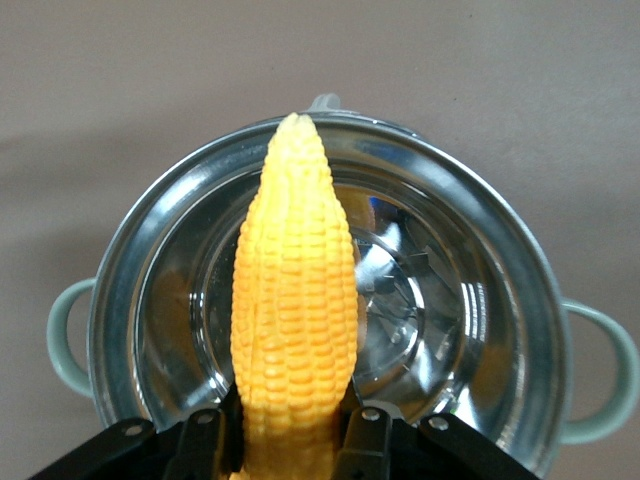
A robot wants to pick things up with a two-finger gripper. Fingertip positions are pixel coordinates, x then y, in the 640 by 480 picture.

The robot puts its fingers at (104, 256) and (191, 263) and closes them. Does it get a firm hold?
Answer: No

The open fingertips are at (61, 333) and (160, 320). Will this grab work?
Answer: No

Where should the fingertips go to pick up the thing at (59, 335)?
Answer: [[40, 313], [99, 314]]

